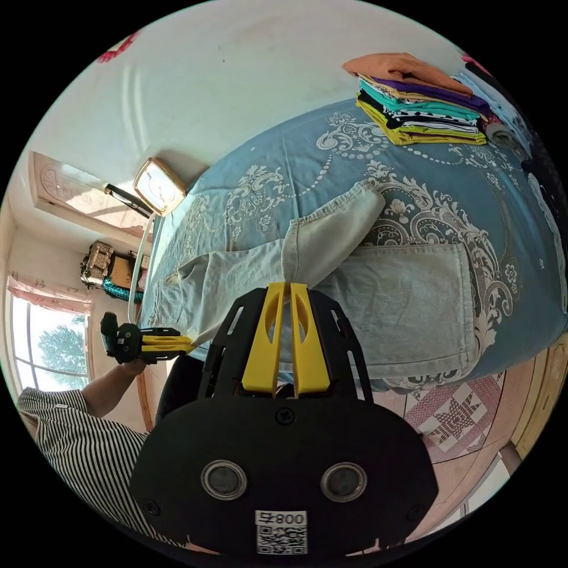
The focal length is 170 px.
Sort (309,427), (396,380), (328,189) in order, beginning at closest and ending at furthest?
(309,427)
(396,380)
(328,189)

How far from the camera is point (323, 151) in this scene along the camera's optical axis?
0.476 metres

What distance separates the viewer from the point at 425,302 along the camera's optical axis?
0.857 ft

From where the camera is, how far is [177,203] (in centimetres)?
106.3

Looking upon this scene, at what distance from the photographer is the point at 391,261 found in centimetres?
31.4

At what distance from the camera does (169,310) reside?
74.1 cm

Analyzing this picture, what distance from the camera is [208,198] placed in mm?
806

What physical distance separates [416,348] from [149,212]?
2.129 meters

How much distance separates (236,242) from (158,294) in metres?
0.602

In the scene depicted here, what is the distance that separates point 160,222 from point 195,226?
0.813 meters

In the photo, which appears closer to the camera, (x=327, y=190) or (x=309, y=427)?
(x=309, y=427)

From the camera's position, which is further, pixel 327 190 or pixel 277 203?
pixel 277 203

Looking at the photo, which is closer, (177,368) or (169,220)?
(177,368)

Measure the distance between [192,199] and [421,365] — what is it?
53.25 inches

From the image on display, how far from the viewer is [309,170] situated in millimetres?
488

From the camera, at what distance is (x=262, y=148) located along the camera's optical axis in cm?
65.5

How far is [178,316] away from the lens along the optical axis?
690mm

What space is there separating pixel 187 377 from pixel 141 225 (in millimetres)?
2180

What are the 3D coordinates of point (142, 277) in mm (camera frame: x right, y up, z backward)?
(-2403, 184, -2226)

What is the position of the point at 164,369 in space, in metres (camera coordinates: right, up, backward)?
(-1.891, -1.274, -2.051)

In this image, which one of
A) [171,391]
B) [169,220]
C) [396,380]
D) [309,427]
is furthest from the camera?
[169,220]

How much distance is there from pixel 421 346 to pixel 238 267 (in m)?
0.529

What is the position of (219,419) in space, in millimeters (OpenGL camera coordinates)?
(-21, -43, -43)
